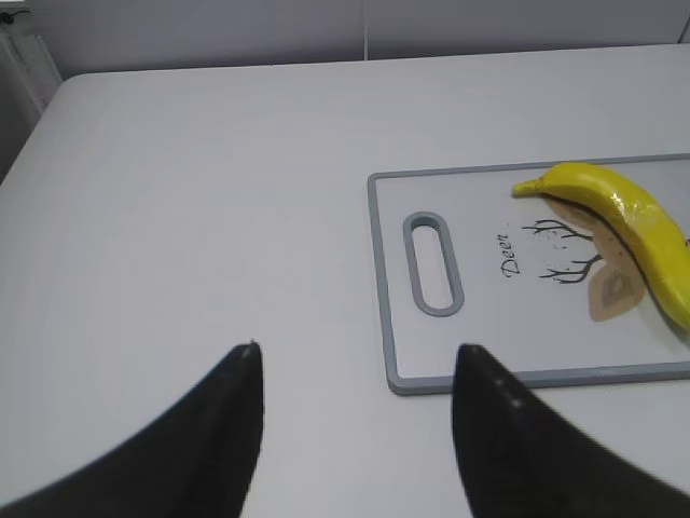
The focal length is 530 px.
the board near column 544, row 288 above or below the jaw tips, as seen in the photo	above
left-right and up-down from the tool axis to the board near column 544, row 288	154 mm to the right, then 110 mm down
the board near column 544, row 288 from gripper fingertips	344 mm
